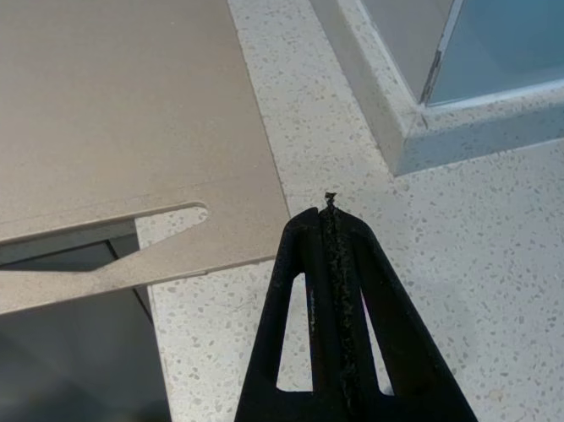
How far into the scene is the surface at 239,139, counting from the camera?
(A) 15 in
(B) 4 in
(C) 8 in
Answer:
A
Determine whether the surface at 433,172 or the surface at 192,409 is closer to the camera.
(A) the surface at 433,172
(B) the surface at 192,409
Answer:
B
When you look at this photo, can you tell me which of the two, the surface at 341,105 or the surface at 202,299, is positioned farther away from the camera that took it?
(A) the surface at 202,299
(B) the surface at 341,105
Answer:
B
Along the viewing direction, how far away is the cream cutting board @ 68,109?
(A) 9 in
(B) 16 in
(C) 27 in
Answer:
B
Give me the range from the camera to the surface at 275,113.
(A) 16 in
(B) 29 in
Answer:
A
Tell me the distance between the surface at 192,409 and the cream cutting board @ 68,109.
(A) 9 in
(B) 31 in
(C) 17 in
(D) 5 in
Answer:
A
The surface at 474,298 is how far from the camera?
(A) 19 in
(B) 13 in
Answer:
B
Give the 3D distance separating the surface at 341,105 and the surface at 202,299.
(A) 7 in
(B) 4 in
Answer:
A
